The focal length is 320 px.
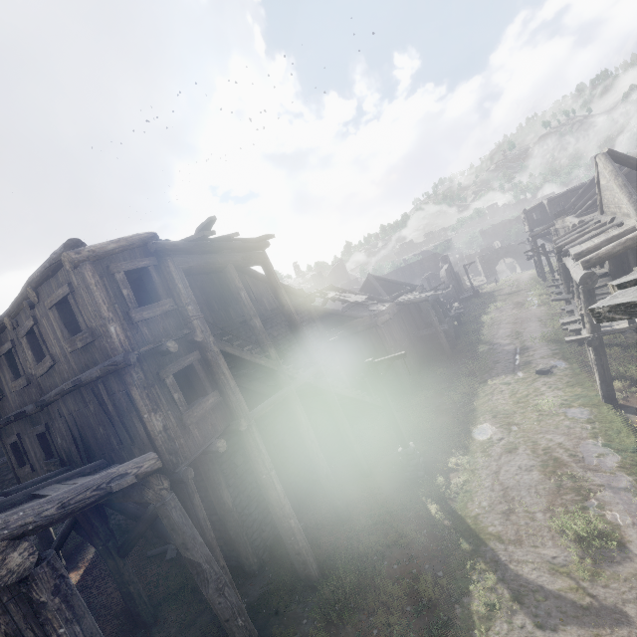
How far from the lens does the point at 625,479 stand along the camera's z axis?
27.2 ft

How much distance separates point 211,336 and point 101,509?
6224 mm

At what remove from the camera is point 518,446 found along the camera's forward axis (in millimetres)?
11250

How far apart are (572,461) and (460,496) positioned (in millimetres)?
3452

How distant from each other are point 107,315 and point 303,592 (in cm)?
896

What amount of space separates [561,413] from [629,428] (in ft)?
6.67

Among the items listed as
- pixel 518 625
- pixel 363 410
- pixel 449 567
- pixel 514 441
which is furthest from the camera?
pixel 363 410

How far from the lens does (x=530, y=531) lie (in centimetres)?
784

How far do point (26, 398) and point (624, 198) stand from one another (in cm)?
2307

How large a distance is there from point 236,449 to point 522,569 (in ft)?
27.9

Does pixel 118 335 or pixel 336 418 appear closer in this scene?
pixel 118 335

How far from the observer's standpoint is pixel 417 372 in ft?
74.8

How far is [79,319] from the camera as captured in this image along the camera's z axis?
7500mm

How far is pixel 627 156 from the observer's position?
14.9m

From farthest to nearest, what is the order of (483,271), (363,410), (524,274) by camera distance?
1. (483,271)
2. (524,274)
3. (363,410)

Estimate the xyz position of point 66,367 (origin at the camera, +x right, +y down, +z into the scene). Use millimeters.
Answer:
(-6659, 1300, 8406)

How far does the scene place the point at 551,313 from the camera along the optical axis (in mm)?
23891

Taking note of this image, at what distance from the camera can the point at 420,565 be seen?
8297mm

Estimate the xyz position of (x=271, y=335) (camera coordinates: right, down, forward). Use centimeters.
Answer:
(-221, 82, 1492)

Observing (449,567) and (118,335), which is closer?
(118,335)

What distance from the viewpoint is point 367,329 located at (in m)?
20.6

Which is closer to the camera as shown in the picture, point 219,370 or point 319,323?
point 219,370

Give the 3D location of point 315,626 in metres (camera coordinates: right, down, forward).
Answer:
(-0.09, 7.54, 7.80)
